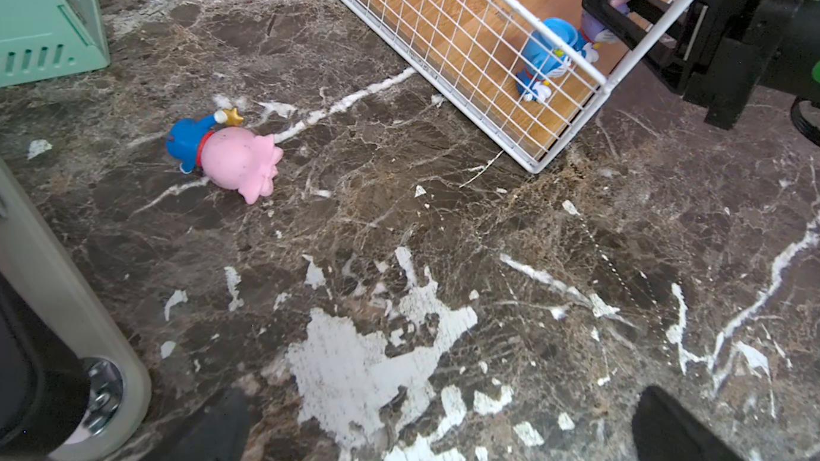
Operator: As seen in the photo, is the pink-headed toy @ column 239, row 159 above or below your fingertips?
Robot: In the photo, the pink-headed toy @ column 239, row 159 is above the fingertips.
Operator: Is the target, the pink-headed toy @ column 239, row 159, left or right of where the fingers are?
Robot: I'd say left.
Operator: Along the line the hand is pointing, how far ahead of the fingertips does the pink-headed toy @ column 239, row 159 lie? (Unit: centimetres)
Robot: Approx. 11.1 cm.
